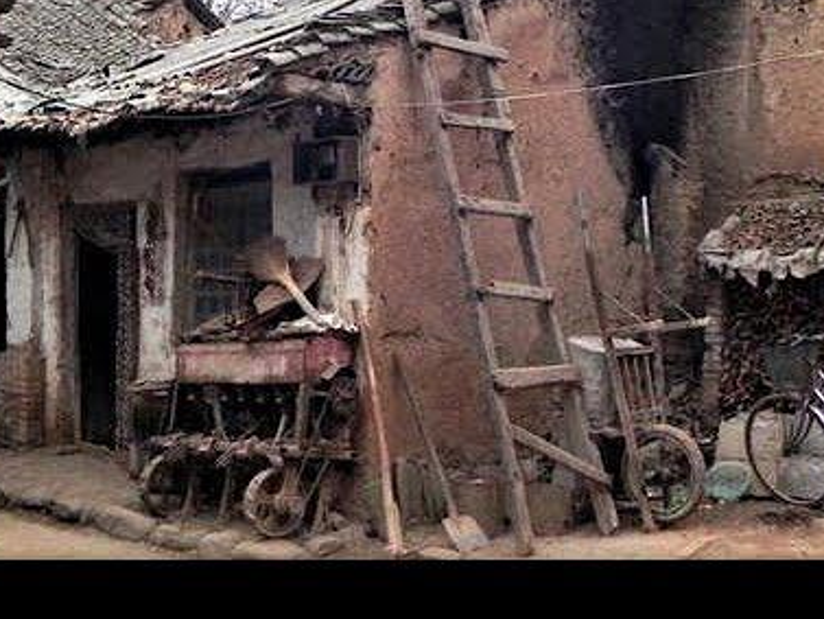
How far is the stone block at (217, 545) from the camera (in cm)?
752.5
